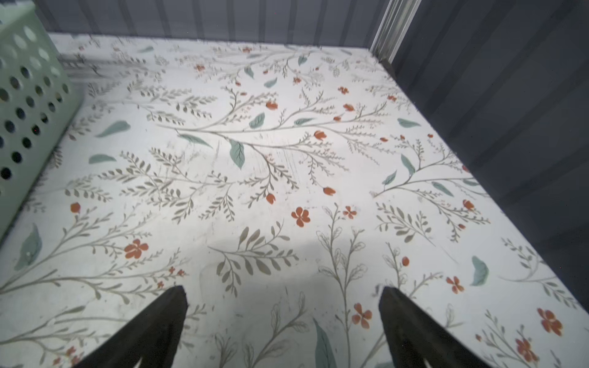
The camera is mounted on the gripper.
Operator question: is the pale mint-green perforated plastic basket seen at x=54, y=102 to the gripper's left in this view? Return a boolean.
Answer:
True
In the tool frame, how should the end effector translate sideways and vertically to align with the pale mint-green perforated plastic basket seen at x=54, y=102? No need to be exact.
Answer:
0.23 meters left, then 0.06 meters up
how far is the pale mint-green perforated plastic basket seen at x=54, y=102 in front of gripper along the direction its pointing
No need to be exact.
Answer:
Roughly 0.15 meters
